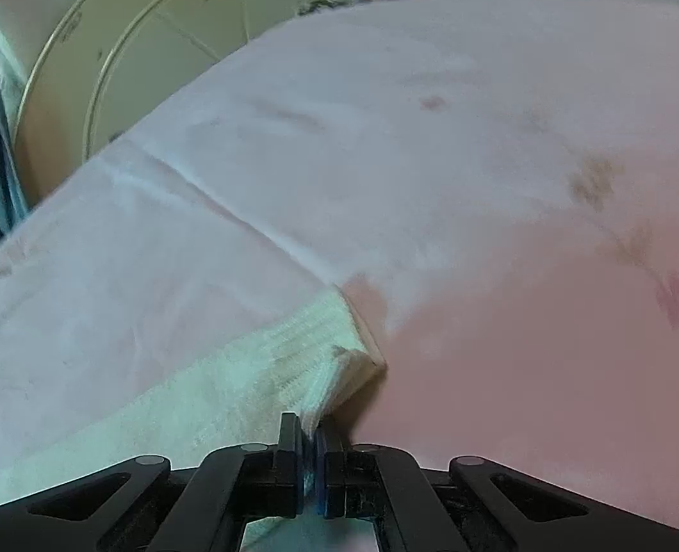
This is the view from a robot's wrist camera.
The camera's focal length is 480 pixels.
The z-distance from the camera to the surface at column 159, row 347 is 8 inches.
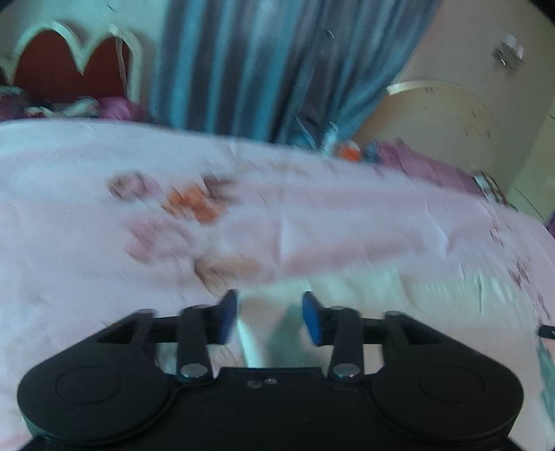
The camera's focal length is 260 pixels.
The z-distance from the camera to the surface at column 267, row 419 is 2 inches.
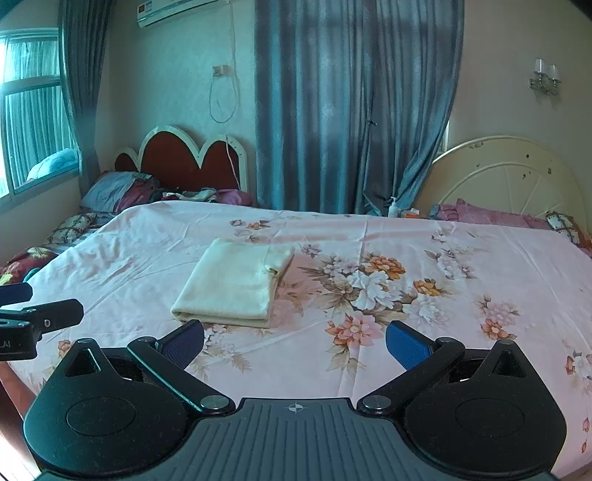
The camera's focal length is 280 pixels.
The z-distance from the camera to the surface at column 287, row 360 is 15 inches.
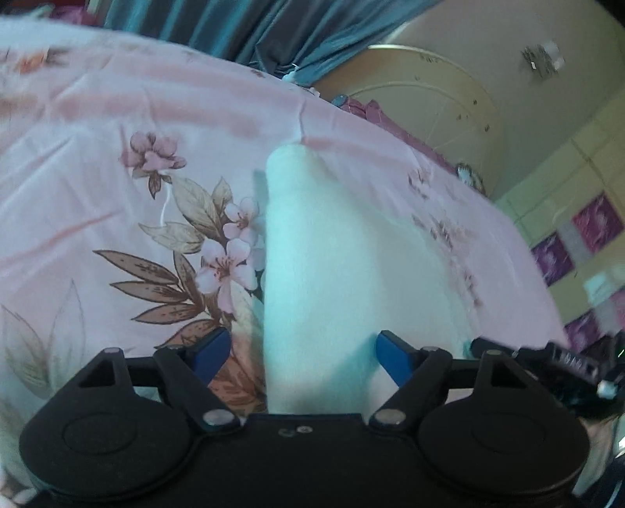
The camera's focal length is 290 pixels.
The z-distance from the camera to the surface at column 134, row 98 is 7 inches.
